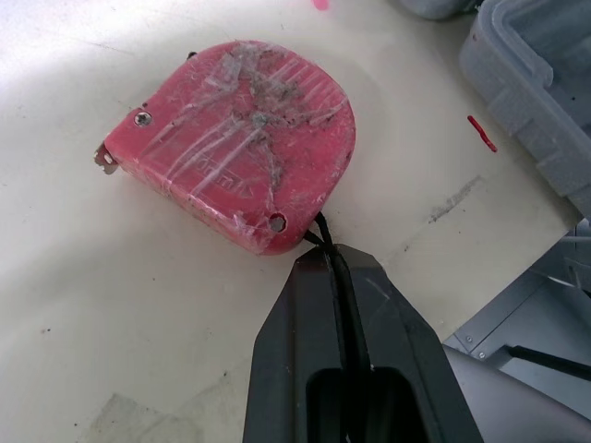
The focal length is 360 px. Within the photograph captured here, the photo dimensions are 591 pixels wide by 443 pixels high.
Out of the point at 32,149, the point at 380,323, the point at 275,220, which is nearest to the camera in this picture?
the point at 380,323

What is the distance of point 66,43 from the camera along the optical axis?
12.0cm

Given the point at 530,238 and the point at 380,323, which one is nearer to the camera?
the point at 380,323

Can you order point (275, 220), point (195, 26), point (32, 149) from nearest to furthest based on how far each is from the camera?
point (275, 220), point (32, 149), point (195, 26)

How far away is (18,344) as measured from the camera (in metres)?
0.09

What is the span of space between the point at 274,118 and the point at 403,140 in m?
0.05

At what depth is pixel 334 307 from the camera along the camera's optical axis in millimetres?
69

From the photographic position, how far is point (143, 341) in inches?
3.78

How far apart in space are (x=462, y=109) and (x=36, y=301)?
0.482 ft

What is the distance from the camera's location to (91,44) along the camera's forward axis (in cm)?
12.1

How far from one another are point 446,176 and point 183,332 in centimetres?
9.6

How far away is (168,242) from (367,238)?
59 mm

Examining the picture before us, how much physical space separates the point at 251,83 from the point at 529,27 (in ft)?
0.33

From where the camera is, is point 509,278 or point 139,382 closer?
point 139,382

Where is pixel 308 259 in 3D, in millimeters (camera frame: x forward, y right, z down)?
(89, 2, 10)

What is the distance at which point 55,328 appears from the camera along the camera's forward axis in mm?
95

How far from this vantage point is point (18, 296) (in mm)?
96

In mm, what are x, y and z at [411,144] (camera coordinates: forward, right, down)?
(126, 39, -26)

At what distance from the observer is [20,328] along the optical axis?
0.09 metres

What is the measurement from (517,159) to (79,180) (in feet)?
0.47

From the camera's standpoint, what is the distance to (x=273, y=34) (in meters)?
0.13

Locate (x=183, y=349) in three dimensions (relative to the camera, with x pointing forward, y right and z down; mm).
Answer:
(97, -31, 34)
